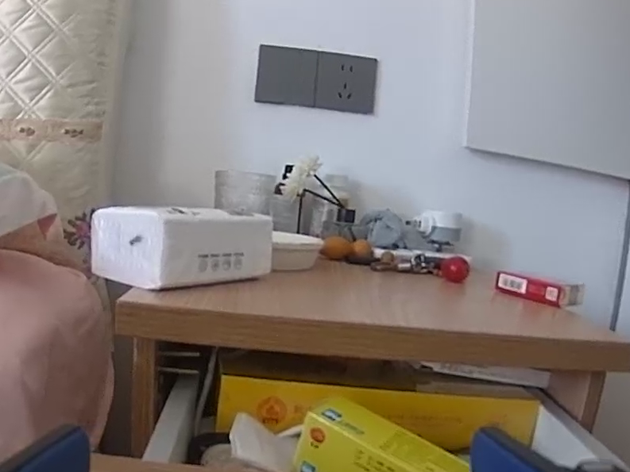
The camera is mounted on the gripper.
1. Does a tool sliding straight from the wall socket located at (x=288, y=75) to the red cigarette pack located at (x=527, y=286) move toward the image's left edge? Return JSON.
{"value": "no"}
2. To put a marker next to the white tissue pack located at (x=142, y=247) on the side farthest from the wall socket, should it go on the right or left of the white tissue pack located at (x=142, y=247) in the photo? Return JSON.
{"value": "left"}
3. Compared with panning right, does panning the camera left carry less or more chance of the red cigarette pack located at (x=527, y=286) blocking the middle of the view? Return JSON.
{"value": "less"}
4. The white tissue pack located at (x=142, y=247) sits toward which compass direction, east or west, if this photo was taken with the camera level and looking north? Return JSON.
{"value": "west"}
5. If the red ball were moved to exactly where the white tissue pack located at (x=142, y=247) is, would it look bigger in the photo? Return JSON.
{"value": "yes"}
